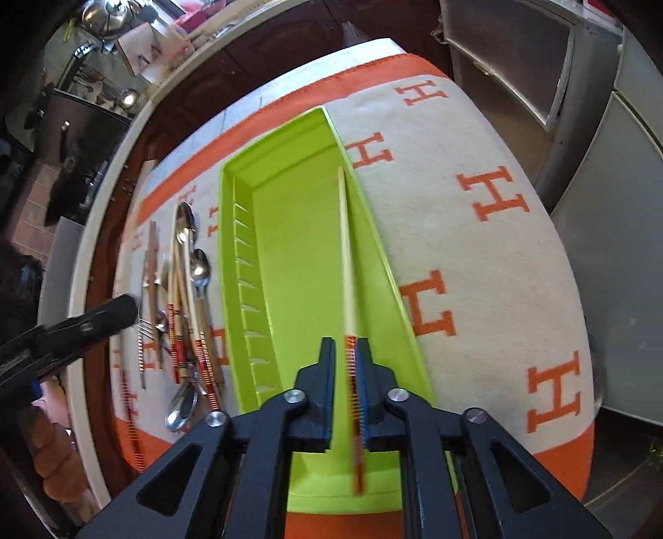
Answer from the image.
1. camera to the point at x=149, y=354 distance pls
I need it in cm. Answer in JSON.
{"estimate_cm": 27.3}
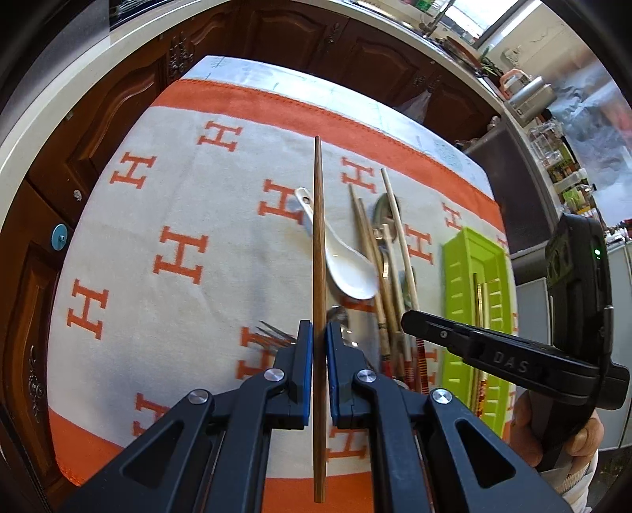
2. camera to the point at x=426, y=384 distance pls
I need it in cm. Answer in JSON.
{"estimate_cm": 21.8}
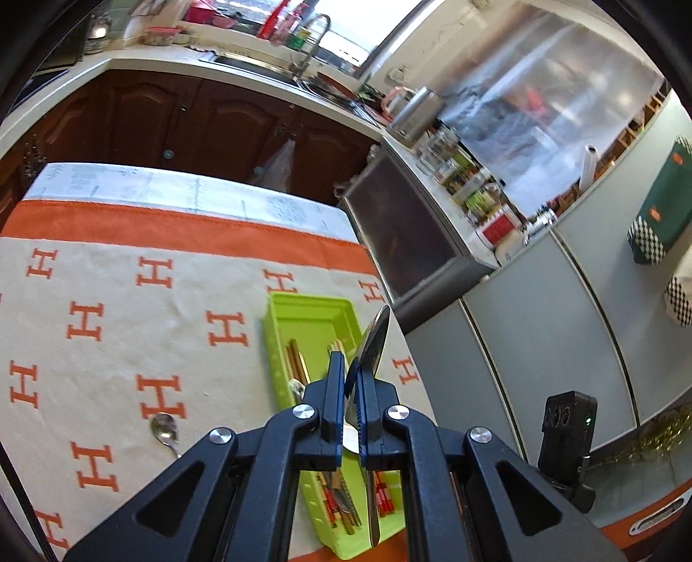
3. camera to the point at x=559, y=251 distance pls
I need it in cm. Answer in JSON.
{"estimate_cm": 48.2}
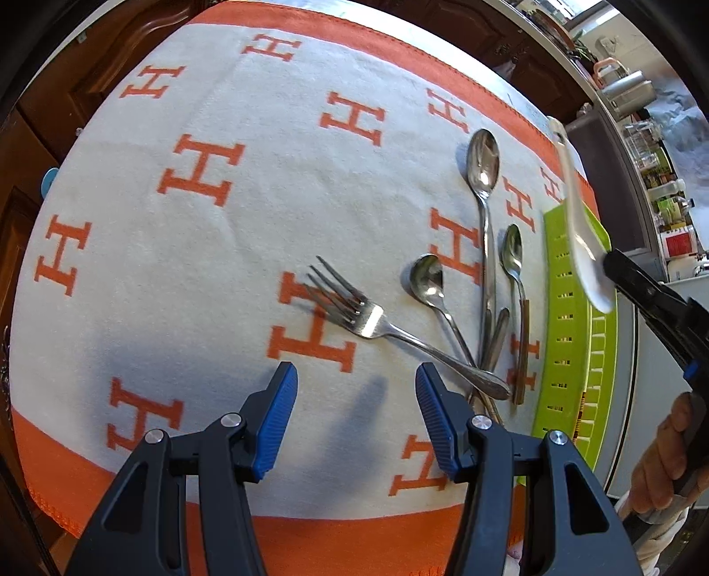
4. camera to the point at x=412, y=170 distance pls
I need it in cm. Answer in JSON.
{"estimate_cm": 17.4}
